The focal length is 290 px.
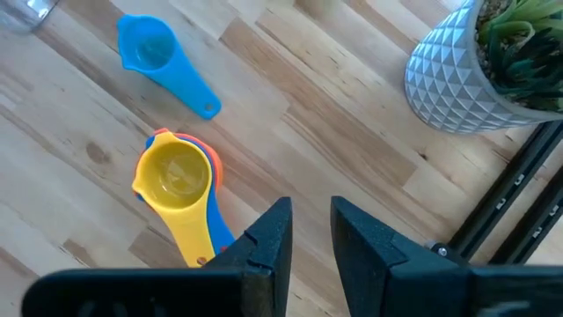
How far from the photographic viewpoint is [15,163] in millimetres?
338

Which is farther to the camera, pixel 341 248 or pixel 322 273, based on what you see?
pixel 322 273

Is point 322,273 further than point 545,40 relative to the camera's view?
Yes

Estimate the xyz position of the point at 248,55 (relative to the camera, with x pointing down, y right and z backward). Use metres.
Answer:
(-0.128, -0.047, -0.347)

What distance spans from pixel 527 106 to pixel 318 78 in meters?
0.206

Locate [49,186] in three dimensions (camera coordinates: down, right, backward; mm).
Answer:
(32, -286, -339)

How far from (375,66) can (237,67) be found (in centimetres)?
17.0

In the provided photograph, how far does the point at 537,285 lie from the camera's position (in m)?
0.034

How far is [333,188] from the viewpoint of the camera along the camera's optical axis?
349mm

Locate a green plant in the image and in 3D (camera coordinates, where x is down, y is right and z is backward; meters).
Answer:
[519, 63], at (-0.073, 0.176, -0.214)

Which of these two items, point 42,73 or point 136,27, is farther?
point 42,73

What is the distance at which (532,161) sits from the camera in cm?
33.9

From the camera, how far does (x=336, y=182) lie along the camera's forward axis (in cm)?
34.9

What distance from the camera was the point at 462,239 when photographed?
0.339m

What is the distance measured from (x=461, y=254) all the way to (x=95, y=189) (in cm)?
44.4

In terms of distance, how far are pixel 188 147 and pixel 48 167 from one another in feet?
0.642

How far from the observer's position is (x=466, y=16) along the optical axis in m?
0.232

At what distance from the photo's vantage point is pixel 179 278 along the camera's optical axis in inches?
1.33
